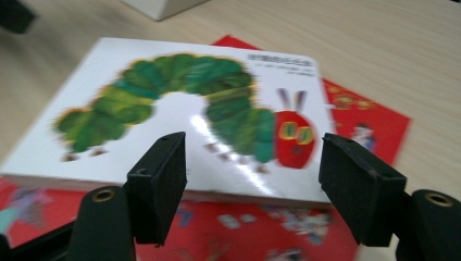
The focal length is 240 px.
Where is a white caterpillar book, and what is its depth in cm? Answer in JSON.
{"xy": [148, 89], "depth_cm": 16.0}
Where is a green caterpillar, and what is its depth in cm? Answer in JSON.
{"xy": [212, 77], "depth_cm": 17.1}
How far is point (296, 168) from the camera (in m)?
0.13
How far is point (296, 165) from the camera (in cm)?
13.1
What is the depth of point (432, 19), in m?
0.30
